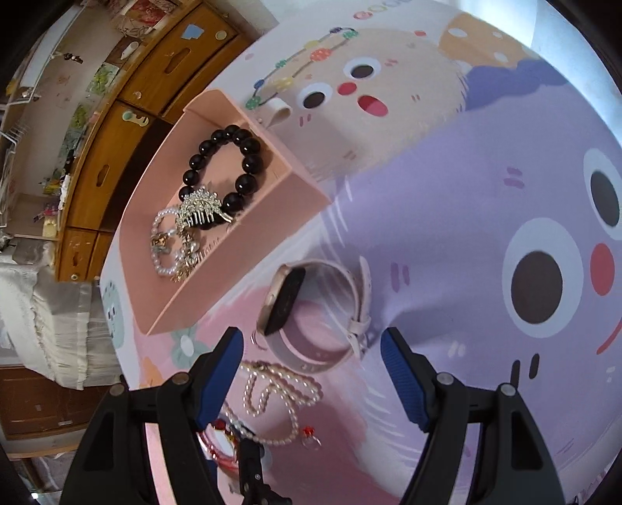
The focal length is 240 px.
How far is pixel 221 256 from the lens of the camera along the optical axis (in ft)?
0.406

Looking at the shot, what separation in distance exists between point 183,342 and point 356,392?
0.536ft

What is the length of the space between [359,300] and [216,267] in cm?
8.1

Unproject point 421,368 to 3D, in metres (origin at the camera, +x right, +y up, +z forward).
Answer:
(0.041, -0.038, 0.077)

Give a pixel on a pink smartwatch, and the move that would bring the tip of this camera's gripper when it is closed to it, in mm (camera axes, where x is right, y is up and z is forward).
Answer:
[315,307], offset (1, 13, 11)

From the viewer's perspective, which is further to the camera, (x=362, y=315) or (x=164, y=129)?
(x=164, y=129)

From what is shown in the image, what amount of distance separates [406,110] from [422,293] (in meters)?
0.114

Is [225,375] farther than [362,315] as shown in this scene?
No

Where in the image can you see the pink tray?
(187, 268)

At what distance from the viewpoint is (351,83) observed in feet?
0.443

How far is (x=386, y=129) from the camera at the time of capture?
4.93 inches

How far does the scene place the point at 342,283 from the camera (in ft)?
0.442

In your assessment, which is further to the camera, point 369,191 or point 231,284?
point 231,284

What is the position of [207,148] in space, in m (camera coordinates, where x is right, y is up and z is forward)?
(-0.090, 0.102, 0.173)

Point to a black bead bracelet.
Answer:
[229,163]

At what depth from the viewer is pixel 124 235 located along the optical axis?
0.183 meters

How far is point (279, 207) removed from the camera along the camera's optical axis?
11.4 centimetres

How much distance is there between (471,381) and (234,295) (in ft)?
0.545

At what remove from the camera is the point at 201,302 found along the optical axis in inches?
6.25

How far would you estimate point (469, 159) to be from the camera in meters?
0.105
